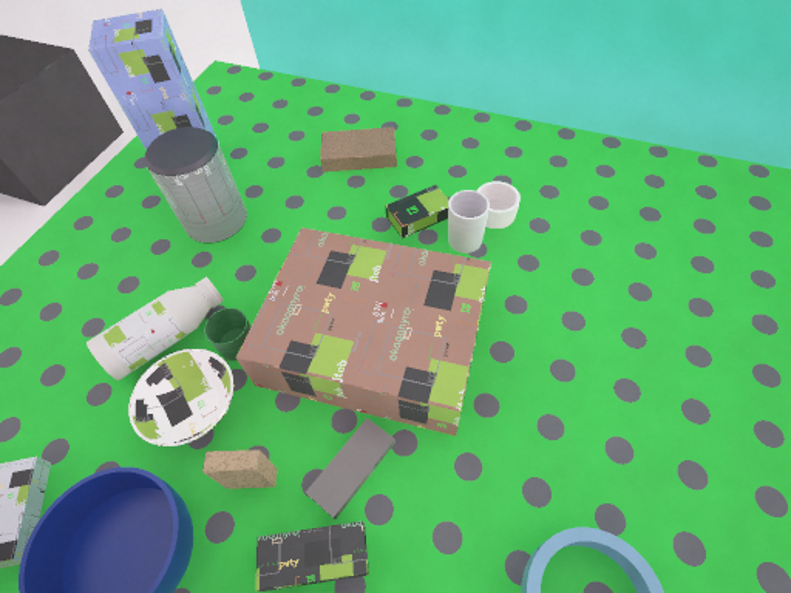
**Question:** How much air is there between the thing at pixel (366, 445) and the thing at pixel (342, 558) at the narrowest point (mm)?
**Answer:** Approximately 6 mm.

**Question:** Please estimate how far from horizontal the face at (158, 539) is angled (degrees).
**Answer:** Approximately 0°.

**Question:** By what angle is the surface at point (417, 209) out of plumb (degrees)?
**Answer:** Approximately 89°.

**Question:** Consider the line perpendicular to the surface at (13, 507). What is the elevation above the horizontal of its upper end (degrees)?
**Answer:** Approximately 90°.

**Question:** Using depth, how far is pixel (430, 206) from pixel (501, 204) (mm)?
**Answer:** Approximately 89 mm.

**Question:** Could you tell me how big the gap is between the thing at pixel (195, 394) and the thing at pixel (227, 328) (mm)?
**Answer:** Approximately 5 mm.

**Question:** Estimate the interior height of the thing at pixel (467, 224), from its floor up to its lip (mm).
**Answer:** Approximately 49 mm.

